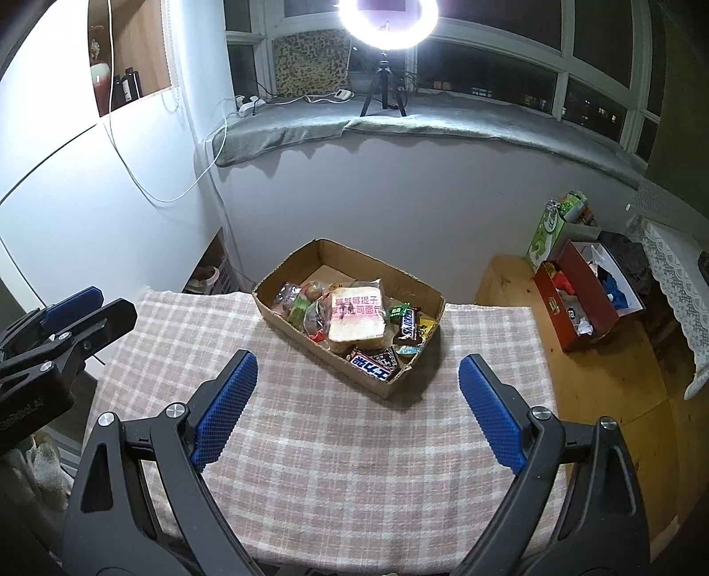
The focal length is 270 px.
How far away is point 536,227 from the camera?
2.557 feet

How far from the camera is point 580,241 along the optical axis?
662mm

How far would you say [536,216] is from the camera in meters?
0.75

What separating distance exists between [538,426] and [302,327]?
0.36 meters

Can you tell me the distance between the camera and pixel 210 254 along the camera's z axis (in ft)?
3.00

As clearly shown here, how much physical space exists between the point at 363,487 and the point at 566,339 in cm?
68.1

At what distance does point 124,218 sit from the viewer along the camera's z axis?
42.8 cm

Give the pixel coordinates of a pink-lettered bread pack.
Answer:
[358, 316]

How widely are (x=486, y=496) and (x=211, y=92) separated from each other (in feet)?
3.79

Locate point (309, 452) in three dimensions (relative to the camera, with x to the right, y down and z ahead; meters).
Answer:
(-0.058, 0.218, 0.293)

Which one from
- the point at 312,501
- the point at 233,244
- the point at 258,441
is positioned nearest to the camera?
the point at 312,501

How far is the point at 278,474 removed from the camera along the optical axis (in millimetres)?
270

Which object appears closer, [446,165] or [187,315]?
[187,315]

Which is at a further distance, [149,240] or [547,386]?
[149,240]

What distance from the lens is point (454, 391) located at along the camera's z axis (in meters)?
0.34

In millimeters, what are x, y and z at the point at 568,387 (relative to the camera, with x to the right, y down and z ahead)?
(580, 291, 535)

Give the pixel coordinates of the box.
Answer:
[293,328]

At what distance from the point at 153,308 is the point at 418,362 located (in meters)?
0.53

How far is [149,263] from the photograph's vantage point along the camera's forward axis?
0.53 m
